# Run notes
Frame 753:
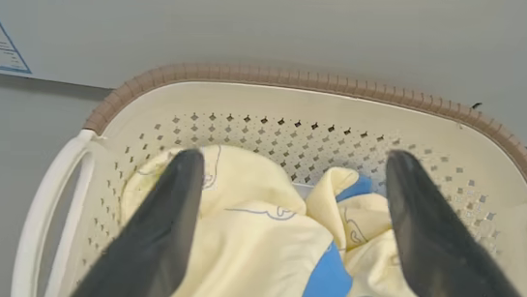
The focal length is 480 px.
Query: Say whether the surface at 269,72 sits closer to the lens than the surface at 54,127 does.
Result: Yes.
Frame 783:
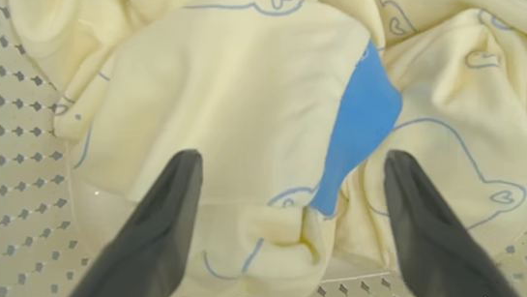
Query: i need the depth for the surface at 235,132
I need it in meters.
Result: 0.167 m.
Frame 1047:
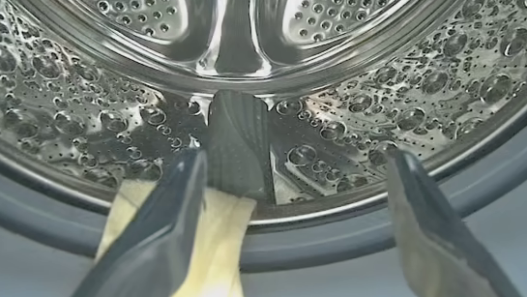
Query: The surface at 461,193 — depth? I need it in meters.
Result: 0.208 m.
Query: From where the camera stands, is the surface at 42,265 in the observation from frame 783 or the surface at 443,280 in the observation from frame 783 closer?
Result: The surface at 443,280 in the observation from frame 783.
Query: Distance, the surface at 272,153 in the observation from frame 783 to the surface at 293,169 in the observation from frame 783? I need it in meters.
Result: 0.009 m.
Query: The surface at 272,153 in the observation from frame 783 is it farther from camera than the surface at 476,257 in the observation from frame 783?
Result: Yes.
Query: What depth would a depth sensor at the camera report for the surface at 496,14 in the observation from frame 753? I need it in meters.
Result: 0.266 m.
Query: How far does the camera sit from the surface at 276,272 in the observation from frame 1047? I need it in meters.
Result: 0.225 m.
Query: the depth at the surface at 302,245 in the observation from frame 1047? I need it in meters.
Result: 0.227 m.
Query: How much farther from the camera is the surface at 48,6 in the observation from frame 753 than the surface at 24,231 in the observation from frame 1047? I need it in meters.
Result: 0.105 m.
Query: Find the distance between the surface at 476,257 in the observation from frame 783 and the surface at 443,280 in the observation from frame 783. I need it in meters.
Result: 0.006 m.
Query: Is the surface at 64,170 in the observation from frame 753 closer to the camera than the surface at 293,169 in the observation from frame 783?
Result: No.
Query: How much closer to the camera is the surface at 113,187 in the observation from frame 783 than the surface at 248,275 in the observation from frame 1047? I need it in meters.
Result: 0.033 m.
